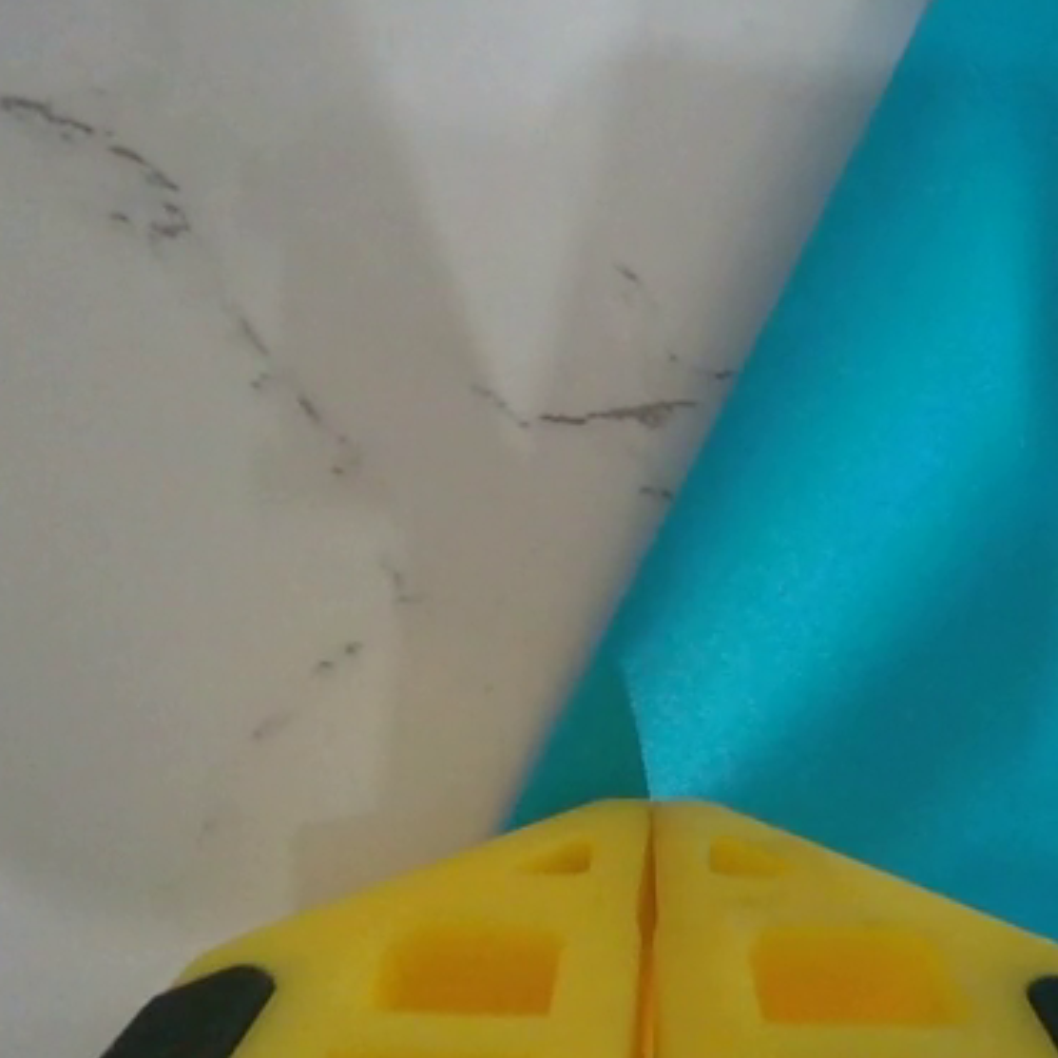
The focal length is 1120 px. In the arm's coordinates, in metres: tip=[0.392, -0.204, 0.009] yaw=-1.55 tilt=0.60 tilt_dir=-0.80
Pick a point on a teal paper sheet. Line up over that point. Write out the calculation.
Teal paper sheet: at (1056, 580)
Going straight down, the gripper lands at: (649, 859)
Offset right in the picture ~ 0.039 m
Offset up in the picture ~ 0.022 m
Picture right, in the arm's axes = (cos(yaw), sin(yaw)) = (cos(-1.55), sin(-1.55)) = (0.021, -1.000)
Picture up, in the arm's axes = (-sin(yaw), cos(yaw)) = (1.000, 0.021)
Move = offset right * picture right + offset up * picture up = 0.039 * (0.021, -1.000) + 0.022 * (1.000, 0.021) = (0.023, -0.039) m
Target = tip + move = (0.392, -0.204) + (0.023, -0.039) = (0.415, -0.243) m
Distance to move = sqrt(0.023**2 + (-0.039)**2) = 0.045 m
Lined up before moving (within 0.02 m)? 0.045 >= 0.02, so no
